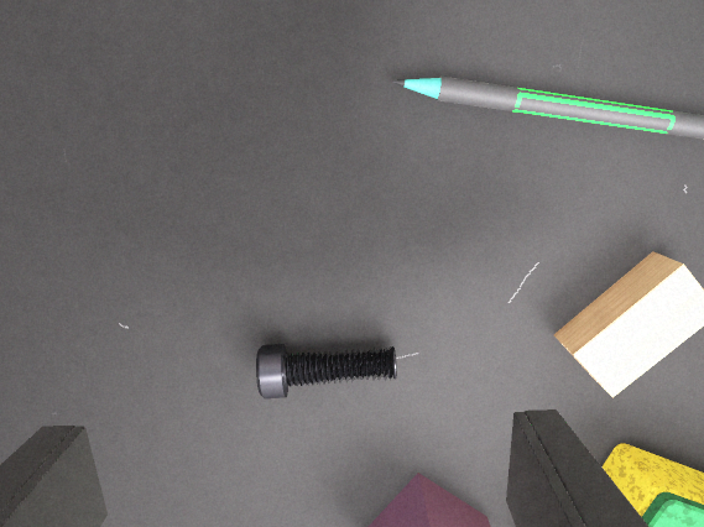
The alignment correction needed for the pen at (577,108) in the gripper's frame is 77 millimetres right and 52 millimetres up.
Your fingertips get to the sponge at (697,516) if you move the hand 123 millimetres right, 78 millimetres down and 68 millimetres forward.
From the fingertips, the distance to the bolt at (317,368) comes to 94 millimetres.
